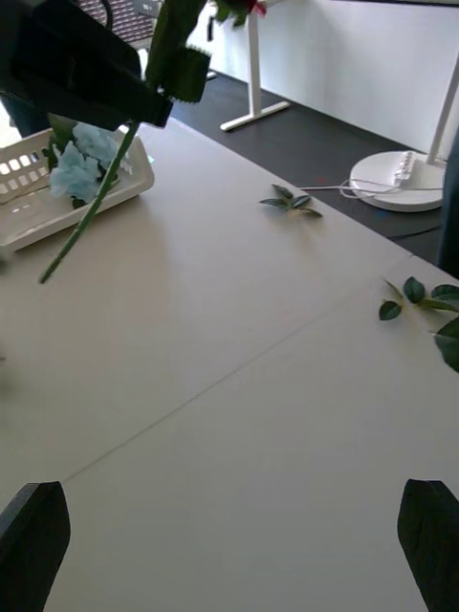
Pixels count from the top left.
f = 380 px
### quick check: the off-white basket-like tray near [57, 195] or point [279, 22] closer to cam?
the off-white basket-like tray near [57, 195]

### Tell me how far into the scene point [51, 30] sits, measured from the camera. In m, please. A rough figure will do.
0.22 m

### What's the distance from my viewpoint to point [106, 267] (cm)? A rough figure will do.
69 cm

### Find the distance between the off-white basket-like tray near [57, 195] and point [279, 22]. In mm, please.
2605 mm

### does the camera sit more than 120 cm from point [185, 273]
no

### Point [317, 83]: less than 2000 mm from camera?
no

